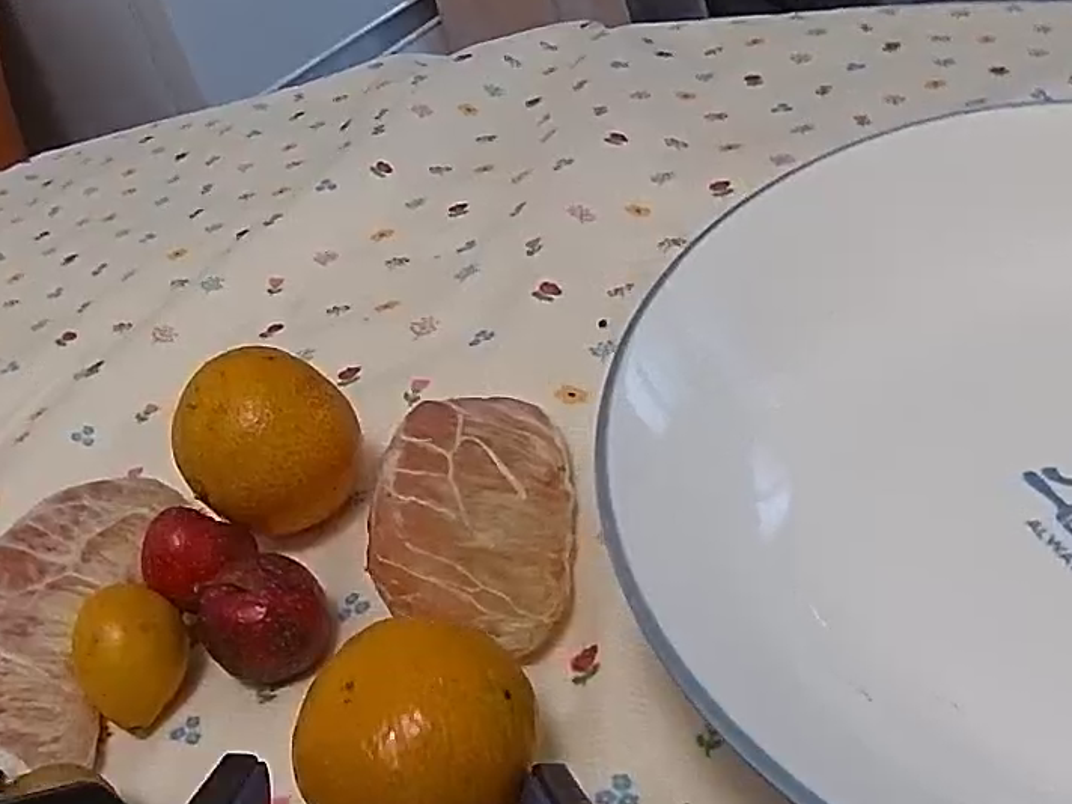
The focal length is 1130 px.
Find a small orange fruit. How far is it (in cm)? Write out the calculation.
Pixel: (265, 441)
Endpoints: (237, 521), (299, 358)
Size in the image = √((299 - 237)² + (521 - 358)²) = 174 px
Real size ≈ 3.7 cm
Depth = focal length × real size / size in the image = 1130 × 3.7 / 174 = 24.0 cm
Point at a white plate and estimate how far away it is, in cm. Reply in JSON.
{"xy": [992, 360], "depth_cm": 20.7}
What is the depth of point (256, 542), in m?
0.239
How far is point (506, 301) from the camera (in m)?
0.289
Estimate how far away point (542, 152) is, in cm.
35.4
